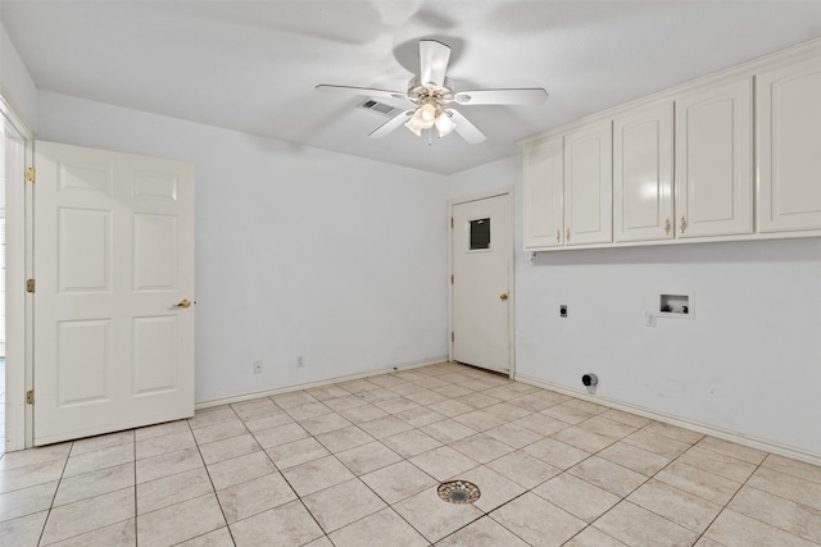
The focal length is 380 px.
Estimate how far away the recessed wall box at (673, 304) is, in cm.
297.7
